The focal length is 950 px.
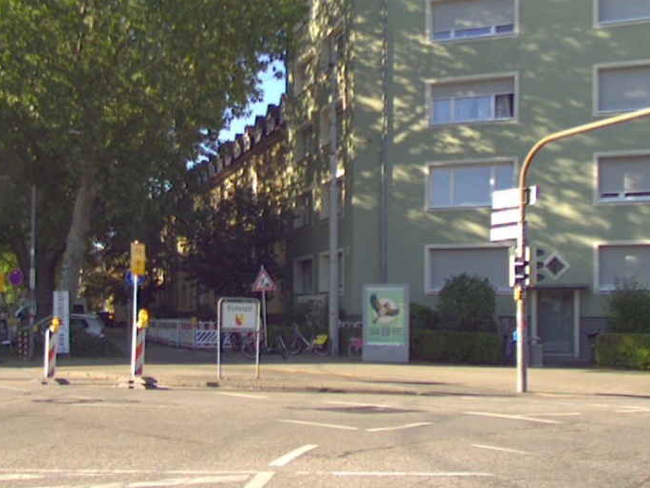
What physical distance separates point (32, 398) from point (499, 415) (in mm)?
5361

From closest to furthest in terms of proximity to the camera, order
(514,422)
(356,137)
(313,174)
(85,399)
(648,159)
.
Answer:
(514,422)
(85,399)
(648,159)
(356,137)
(313,174)

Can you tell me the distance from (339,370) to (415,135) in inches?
642

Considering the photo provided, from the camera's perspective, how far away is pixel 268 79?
34.9 m

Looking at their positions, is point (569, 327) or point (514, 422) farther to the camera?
point (569, 327)

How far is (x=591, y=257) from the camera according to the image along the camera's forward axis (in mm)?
33034

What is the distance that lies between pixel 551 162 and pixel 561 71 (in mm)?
3022

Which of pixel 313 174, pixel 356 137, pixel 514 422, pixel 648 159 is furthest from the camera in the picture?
pixel 313 174

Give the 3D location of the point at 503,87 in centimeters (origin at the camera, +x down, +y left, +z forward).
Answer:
(-533, -615, 3489)

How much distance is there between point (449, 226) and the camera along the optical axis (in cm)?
3441

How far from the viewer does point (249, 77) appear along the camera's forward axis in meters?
29.0

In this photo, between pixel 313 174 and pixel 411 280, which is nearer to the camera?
pixel 411 280

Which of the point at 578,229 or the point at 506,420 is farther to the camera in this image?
the point at 578,229

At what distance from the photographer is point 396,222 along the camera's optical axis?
34896 mm

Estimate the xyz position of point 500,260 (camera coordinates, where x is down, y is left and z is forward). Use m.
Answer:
(0.58, -5.98, 34.17)

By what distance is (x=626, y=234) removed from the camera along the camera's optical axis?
32787 millimetres

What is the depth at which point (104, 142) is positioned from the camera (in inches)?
1250

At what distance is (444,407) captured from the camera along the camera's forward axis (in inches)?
453

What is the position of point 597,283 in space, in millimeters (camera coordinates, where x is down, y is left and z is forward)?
(1309, -8869, 32896)

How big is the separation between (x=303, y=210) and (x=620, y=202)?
48.5 feet

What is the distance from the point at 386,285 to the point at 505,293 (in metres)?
6.17

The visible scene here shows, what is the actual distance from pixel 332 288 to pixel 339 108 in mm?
8430

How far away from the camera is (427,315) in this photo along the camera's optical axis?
105 ft
